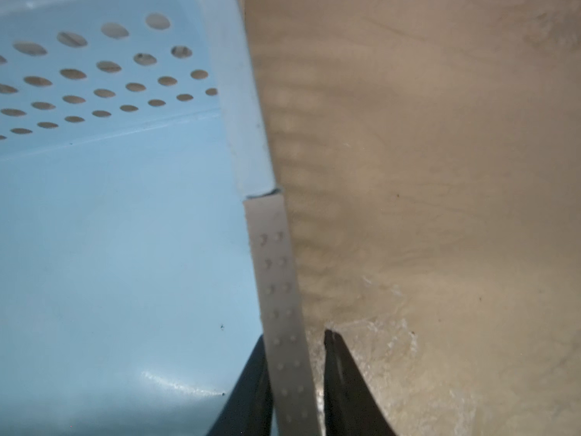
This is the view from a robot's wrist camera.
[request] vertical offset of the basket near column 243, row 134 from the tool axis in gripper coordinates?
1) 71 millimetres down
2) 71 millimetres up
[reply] 2) 71 millimetres up
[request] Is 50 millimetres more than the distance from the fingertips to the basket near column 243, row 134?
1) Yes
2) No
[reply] 2) No
